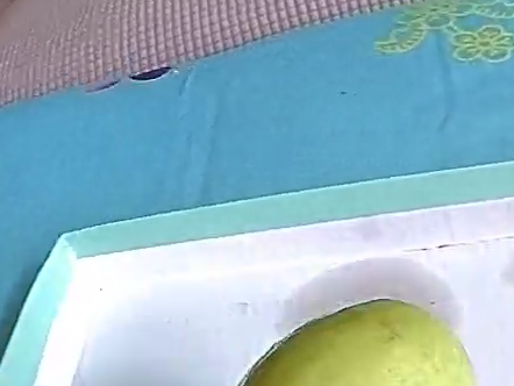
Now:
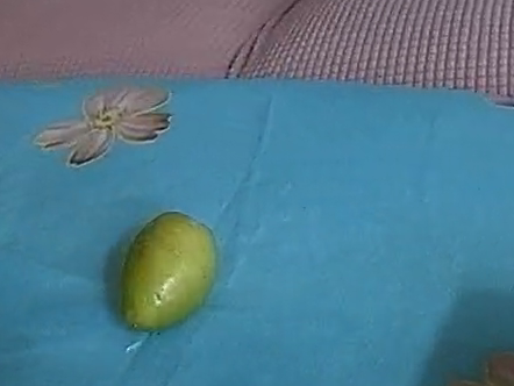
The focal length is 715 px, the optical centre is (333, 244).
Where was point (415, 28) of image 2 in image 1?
[48, 41]
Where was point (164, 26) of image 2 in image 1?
out of view
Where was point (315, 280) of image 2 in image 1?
out of view
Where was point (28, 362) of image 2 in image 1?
out of view
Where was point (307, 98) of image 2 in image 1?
out of view
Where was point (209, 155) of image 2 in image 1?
out of view
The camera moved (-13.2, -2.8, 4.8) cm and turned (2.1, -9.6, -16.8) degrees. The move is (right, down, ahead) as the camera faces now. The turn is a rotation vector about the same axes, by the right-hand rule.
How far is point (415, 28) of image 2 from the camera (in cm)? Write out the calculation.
Match in image 1: (48, 41)
Lens distortion: too large to triangulate
Depth ≈ 45.9 cm
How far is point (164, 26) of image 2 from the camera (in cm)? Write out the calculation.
Match in image 1: out of view, so can't triangulate
Depth ≈ 54.6 cm
